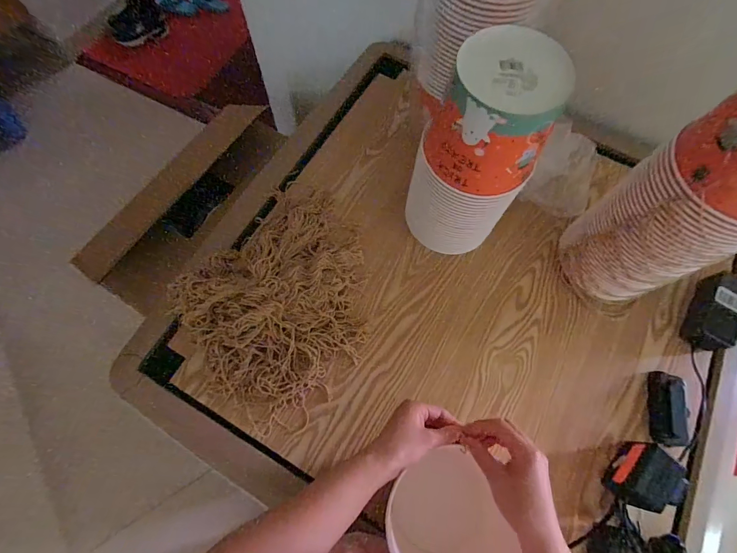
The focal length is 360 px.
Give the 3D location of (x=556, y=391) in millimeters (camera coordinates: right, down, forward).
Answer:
(305, 187, 589)

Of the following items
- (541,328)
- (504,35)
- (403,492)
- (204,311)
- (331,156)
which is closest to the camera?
(504,35)

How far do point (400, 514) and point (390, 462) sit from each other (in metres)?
0.18

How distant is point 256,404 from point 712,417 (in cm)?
71.8

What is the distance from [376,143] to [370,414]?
530 mm

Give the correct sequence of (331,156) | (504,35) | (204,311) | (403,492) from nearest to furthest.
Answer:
1. (504,35)
2. (403,492)
3. (204,311)
4. (331,156)

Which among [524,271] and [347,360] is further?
[524,271]

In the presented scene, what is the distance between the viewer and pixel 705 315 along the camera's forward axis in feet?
1.98

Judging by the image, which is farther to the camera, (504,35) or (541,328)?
(541,328)

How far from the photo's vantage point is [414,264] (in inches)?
25.96

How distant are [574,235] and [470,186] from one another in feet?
1.01

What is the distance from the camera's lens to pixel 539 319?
24.74 inches

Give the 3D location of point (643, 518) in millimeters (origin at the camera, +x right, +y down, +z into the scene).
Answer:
(390, 342, 513)

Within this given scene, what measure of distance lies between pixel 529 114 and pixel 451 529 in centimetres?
53.3

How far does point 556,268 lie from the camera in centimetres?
66.3

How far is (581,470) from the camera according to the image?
54.6 cm

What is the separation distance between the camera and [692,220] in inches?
16.72

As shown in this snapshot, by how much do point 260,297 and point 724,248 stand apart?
0.61 metres

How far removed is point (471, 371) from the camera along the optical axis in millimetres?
594

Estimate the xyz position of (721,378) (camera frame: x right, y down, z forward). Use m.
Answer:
(0.584, 0.170, 0.600)

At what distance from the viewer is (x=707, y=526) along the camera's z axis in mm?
529

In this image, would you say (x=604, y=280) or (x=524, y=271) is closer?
(x=604, y=280)

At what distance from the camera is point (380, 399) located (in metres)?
0.58
